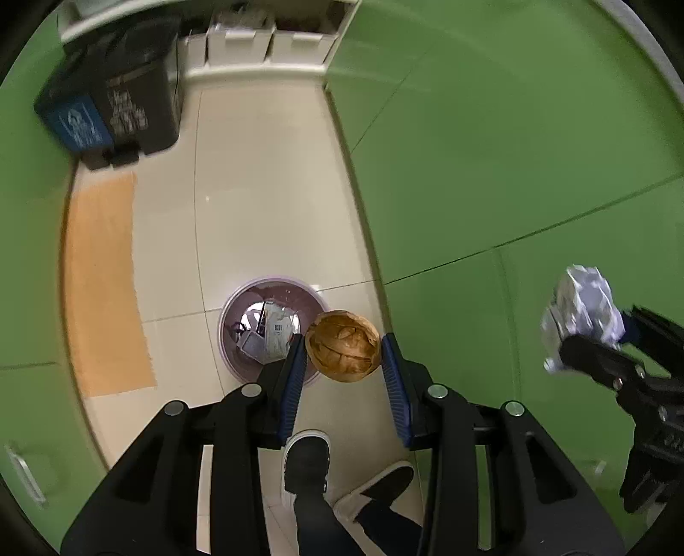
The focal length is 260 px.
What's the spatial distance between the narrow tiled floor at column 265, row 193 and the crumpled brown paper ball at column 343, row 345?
about 0.66 metres
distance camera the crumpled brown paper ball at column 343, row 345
about 0.11 metres
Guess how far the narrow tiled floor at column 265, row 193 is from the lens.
about 0.68 metres
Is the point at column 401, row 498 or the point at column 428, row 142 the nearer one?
the point at column 428, row 142
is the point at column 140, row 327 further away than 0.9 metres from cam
nope
